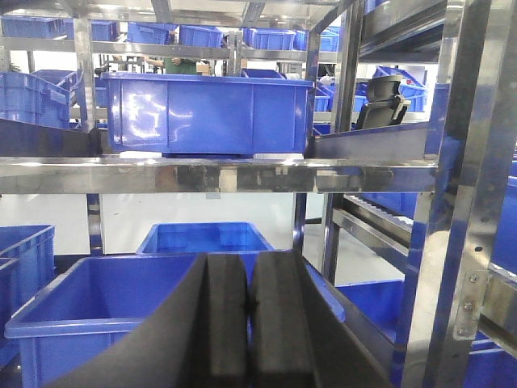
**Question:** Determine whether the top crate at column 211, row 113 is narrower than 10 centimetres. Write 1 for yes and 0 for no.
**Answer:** 0

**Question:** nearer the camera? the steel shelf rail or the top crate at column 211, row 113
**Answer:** steel shelf rail

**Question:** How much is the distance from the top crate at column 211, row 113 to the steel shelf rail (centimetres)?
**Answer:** 39.7

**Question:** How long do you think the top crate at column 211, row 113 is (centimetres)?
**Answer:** 42.7

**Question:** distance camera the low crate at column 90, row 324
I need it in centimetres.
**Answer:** 53.5

